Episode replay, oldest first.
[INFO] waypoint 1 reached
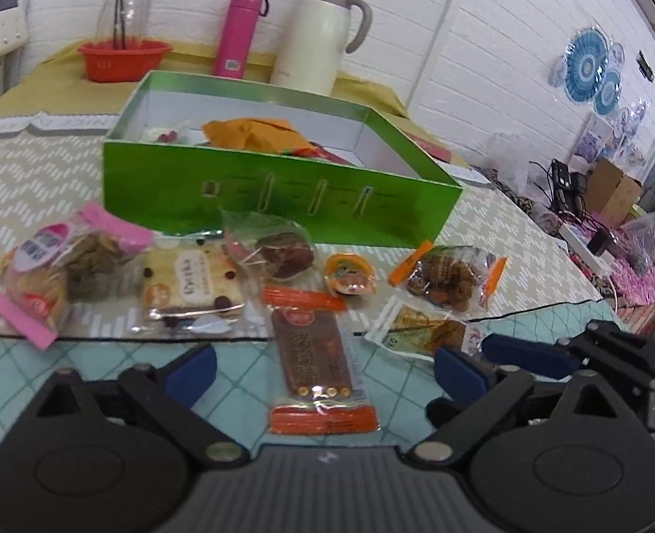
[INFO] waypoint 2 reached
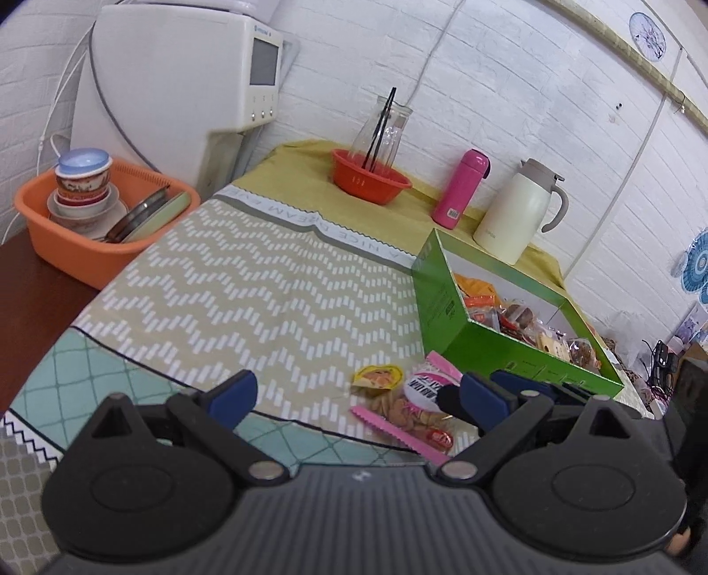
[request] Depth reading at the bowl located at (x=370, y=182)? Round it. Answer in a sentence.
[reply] The distance from the camera to the bowl located at (x=370, y=182) comes out to 24 inches.
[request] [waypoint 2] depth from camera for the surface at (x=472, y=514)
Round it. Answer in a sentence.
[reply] The camera is separated from the surface at (x=472, y=514) by 2 inches.
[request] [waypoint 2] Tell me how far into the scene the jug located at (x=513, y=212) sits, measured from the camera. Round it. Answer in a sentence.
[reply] Seen from the camera, the jug located at (x=513, y=212) lies at a depth of 28 inches.
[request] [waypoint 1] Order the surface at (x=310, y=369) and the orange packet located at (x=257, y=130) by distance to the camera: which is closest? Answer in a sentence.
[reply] Looking at the surface at (x=310, y=369) and the orange packet located at (x=257, y=130), the camera sits closer to the surface at (x=310, y=369).
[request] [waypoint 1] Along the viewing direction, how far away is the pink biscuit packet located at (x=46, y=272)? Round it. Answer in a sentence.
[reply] The pink biscuit packet located at (x=46, y=272) sits 5 inches from the camera.
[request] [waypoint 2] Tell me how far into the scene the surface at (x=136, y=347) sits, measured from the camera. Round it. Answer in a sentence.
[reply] The image puts the surface at (x=136, y=347) at a depth of 7 inches.
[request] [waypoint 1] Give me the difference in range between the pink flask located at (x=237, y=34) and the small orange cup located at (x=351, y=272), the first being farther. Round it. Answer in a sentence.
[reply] The depth gap between the small orange cup located at (x=351, y=272) and the farther pink flask located at (x=237, y=34) is 12 inches.
